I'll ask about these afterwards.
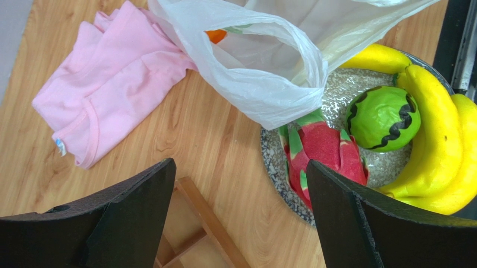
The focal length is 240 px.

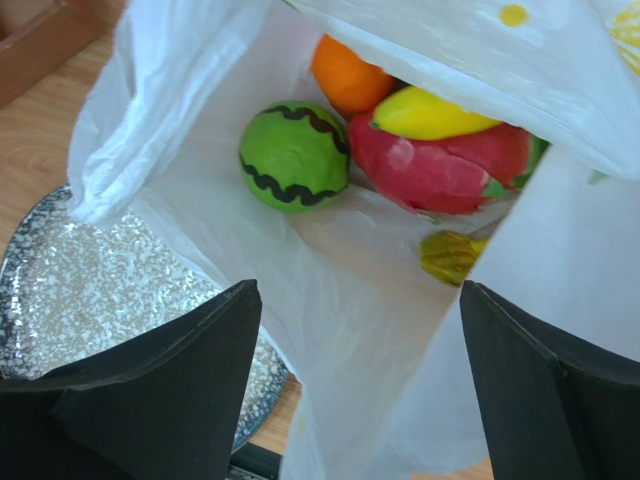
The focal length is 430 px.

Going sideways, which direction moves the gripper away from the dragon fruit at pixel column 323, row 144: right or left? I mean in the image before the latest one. left
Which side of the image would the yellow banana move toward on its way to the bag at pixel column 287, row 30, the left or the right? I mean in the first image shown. left
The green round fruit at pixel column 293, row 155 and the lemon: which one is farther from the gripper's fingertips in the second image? the green round fruit
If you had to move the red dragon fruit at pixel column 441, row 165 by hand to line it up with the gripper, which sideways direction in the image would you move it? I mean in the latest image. left
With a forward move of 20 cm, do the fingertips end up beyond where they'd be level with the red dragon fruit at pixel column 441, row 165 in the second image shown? yep
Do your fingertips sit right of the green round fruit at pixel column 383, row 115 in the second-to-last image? nope
